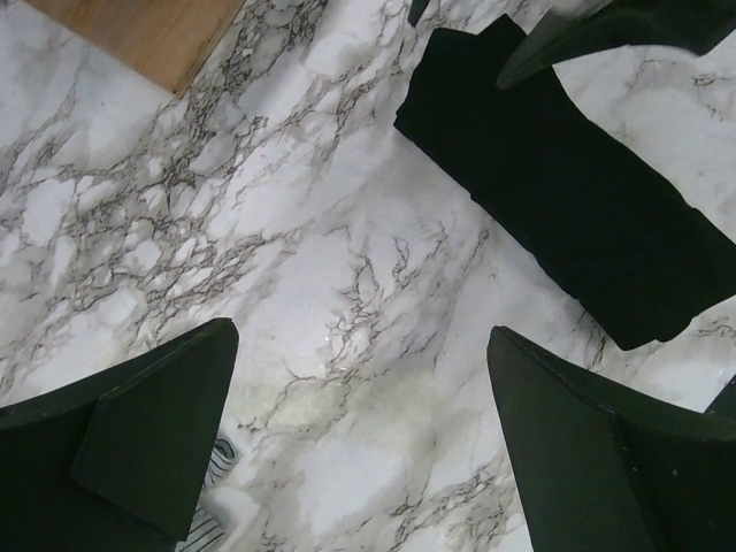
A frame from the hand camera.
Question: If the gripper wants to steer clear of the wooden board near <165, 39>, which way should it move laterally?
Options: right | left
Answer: right

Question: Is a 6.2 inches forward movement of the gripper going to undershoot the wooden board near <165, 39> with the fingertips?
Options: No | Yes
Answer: Yes

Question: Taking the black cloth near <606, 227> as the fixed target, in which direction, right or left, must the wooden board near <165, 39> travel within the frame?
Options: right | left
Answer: right

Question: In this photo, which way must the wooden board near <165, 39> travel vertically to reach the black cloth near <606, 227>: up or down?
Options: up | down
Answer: down

